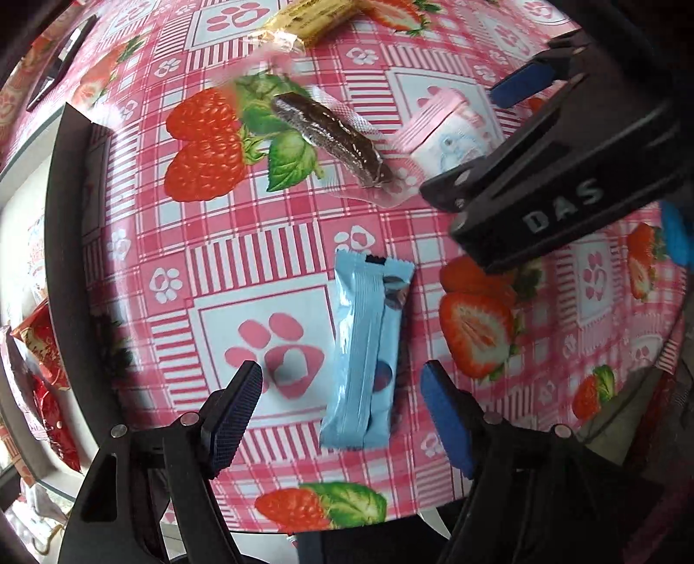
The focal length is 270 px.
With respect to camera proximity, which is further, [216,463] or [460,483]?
[460,483]

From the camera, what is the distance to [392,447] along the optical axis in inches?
5.27

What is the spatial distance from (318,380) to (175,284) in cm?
8.6

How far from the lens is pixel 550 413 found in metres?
0.148

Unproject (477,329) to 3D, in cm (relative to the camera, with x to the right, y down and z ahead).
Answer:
(7.7, 1.9, 13.5)

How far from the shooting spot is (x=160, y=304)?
0.113 meters

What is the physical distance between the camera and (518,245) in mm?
71

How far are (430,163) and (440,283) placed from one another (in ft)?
0.213

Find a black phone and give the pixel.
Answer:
(60,70)

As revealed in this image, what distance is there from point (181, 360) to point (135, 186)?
0.099 metres

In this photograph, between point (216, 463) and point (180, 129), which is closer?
point (216, 463)

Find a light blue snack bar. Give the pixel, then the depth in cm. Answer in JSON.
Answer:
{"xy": [368, 347], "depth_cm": 11.4}

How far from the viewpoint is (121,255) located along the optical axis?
108 mm

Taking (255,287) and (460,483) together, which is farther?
(460,483)

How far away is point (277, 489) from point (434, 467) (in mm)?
100

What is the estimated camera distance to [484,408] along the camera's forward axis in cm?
14.0

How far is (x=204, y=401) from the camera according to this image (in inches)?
4.70

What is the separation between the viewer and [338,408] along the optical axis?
11.5 centimetres

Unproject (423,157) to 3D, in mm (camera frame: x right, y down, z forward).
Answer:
(44, -74, 123)
